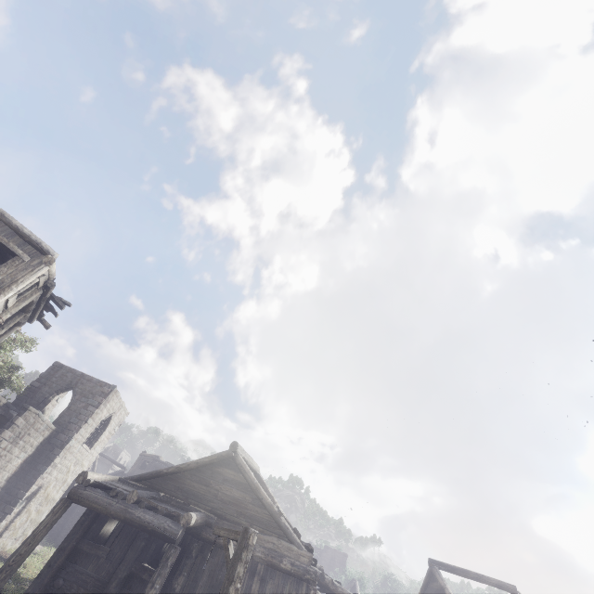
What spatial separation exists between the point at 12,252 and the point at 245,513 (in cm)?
1364

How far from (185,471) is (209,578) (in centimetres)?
396

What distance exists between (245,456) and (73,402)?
18491 mm

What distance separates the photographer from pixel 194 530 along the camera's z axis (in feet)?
38.9

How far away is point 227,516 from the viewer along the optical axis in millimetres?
12344

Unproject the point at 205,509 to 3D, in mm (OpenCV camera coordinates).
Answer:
(-3855, 8943, 12523)

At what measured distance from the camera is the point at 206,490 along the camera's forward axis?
42.5 ft

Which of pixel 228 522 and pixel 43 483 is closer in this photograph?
pixel 228 522

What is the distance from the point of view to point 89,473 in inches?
449

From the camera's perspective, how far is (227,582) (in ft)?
20.7

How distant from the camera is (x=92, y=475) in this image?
11.5 meters

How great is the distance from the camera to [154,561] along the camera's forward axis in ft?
41.8

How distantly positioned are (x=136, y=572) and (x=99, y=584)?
4.09 ft

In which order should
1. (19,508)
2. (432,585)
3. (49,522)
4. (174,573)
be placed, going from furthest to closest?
(19,508) > (432,585) > (174,573) > (49,522)

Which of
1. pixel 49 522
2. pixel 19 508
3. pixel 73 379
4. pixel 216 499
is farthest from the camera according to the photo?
pixel 73 379

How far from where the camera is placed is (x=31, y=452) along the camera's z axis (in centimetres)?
2095

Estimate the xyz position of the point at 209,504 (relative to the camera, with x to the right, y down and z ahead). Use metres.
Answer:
(-3.73, 8.82, 12.62)

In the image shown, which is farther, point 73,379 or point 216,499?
point 73,379

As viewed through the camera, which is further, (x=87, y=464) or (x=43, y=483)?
(x=87, y=464)

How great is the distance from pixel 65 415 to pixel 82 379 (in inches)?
123

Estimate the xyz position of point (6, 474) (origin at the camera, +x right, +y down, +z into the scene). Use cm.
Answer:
(-1913, 1169, 1953)

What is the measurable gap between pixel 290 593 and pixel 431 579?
45.9 feet

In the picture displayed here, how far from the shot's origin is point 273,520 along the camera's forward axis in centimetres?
1222
